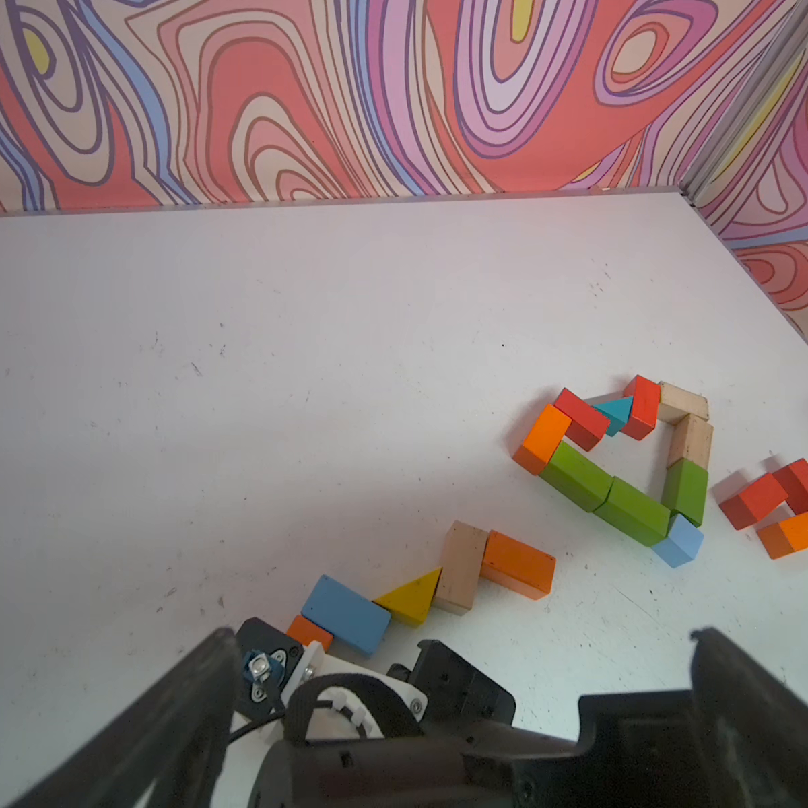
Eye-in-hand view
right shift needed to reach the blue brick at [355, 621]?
No
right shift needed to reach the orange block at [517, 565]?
Yes
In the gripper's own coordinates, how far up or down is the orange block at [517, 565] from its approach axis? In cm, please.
Down: 19.3cm
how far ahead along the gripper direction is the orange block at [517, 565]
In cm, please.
20.8cm
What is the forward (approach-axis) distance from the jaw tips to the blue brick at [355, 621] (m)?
0.157m
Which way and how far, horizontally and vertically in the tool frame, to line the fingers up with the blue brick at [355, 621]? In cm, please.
Left: 7.3cm, down: 18.9cm
